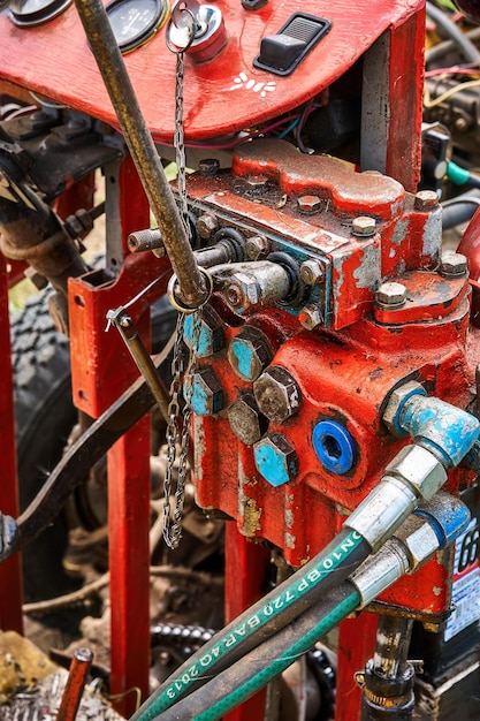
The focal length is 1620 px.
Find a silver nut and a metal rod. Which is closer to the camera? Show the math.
Silver nut: at (418, 470), depth: about 75.5 cm
Metal rod: at (141, 357), depth: about 90.4 cm
Comparison: 75.5 < 90.4
Answer: silver nut
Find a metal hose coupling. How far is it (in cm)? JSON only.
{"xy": [412, 545], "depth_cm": 78.2}
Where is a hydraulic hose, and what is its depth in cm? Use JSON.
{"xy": [312, 577], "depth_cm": 75.0}
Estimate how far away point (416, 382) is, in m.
0.787
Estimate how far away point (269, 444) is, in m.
0.828
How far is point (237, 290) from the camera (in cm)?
77.4
